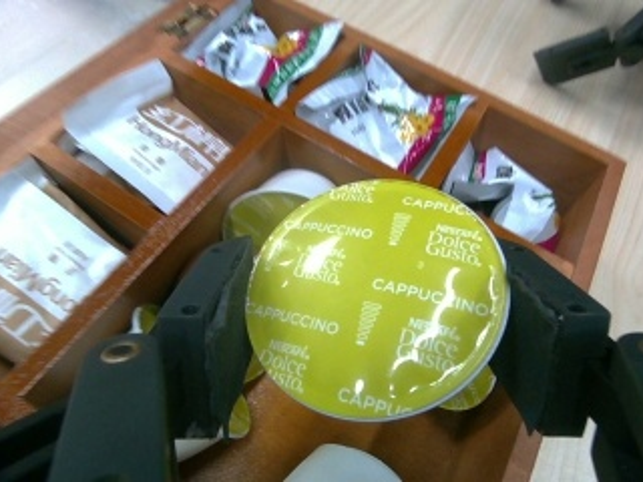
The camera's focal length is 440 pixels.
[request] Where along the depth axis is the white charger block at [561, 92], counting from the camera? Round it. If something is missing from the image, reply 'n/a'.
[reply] n/a
